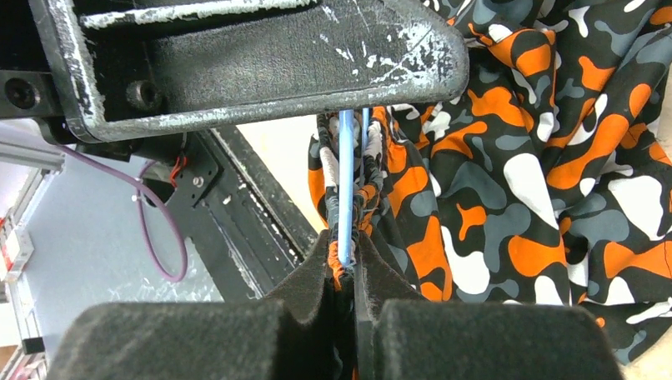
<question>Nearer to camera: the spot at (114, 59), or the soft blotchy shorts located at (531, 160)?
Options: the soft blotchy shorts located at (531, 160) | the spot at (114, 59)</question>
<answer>the spot at (114, 59)</answer>
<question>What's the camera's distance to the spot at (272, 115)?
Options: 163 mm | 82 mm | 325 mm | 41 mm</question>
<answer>82 mm</answer>
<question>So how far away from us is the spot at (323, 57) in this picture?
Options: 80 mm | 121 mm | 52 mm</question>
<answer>80 mm</answer>
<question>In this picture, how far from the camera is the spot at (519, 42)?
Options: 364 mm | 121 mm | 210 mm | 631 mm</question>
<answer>210 mm</answer>
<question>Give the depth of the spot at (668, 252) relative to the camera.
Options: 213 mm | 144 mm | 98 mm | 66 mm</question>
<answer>213 mm</answer>
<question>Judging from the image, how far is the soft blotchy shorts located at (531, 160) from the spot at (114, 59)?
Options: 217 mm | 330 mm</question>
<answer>217 mm</answer>
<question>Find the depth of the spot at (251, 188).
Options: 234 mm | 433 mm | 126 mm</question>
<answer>433 mm</answer>
